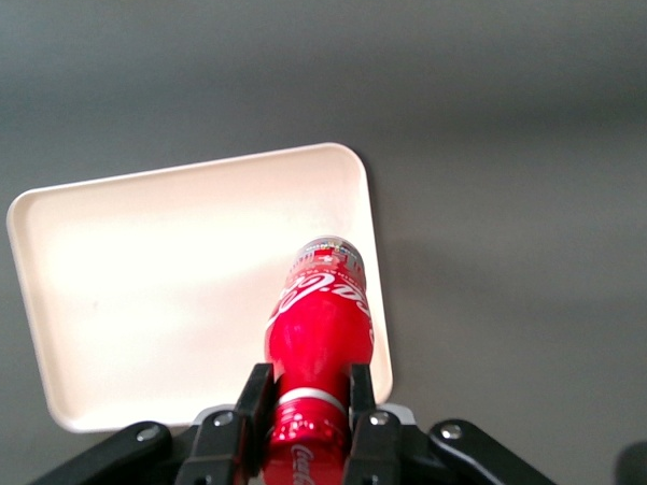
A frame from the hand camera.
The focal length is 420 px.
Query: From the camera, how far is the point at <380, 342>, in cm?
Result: 41.4cm
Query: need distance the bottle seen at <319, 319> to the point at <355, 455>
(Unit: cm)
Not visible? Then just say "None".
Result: 7.2cm
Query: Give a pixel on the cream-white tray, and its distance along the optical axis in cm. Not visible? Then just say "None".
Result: <144, 288>, 43.8cm
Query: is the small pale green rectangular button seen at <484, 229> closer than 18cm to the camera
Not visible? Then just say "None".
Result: None
